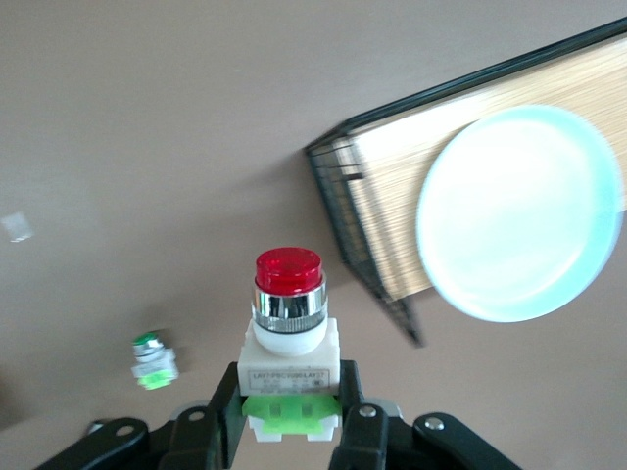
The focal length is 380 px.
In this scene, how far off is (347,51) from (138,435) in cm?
44.5

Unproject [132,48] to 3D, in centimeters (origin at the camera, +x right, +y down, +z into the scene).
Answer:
(-20.3, -21.0, 41.5)

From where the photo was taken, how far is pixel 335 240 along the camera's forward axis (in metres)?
0.485

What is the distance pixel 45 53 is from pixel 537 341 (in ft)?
2.365

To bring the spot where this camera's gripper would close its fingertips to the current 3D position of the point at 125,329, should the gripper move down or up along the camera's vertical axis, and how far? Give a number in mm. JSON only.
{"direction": "down", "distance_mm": 51}

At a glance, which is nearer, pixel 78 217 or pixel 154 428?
pixel 78 217

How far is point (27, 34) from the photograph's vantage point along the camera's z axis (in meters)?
0.400

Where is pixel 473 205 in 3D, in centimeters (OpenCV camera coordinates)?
(13.8, -3.0, 33.3)

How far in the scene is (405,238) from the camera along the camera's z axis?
1.076 ft

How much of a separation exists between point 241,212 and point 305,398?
349 mm

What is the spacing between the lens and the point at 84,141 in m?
0.426

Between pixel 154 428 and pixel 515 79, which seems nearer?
pixel 515 79

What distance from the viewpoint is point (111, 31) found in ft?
1.341

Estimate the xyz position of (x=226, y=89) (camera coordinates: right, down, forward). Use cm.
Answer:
(-10.3, -17.2, 43.5)

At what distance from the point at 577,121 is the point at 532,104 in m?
0.042

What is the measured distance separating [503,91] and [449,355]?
14.37 inches

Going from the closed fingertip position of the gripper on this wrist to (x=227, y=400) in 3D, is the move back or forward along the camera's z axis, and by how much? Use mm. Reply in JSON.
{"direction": "back", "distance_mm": 36}

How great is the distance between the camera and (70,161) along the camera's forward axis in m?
0.427

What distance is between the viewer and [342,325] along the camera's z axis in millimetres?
507

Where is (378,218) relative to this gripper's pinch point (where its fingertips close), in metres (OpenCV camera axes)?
(0.063, -0.080, 0.158)

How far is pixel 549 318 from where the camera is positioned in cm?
54.6

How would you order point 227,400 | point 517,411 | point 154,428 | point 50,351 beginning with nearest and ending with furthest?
point 227,400 < point 50,351 < point 154,428 < point 517,411

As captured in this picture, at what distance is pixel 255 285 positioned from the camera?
0.133 meters

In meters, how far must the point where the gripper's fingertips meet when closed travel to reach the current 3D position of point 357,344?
0.366

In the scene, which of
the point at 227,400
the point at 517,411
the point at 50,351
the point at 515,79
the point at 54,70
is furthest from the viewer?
the point at 517,411

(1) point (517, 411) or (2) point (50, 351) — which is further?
(1) point (517, 411)

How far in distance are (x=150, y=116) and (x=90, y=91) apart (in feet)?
0.219
